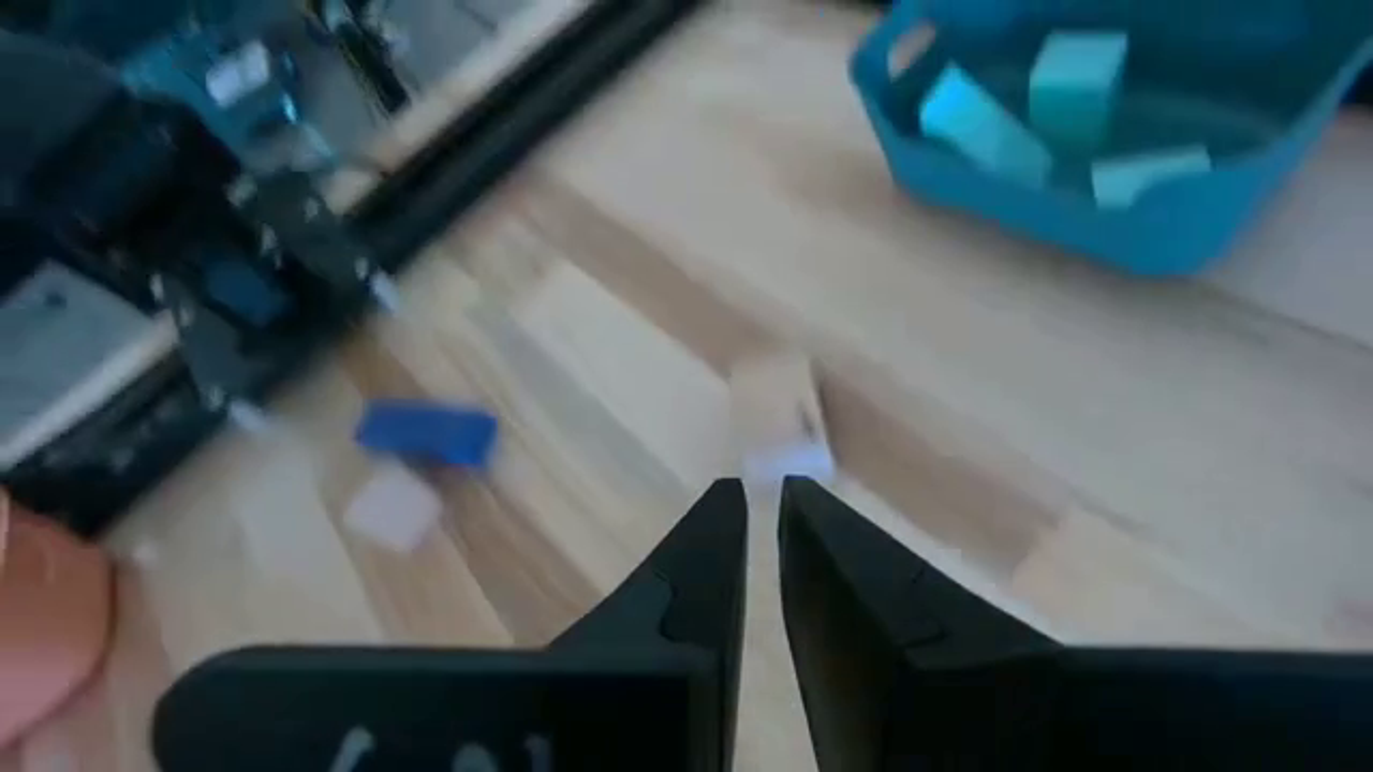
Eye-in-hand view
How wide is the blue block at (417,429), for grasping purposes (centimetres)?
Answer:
Roughly 2.8 centimetres
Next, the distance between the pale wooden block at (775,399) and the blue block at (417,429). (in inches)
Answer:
Roughly 7.1 inches
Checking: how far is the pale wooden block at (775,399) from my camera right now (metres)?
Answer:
Roughly 0.297 metres
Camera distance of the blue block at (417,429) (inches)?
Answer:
Roughly 13.7 inches
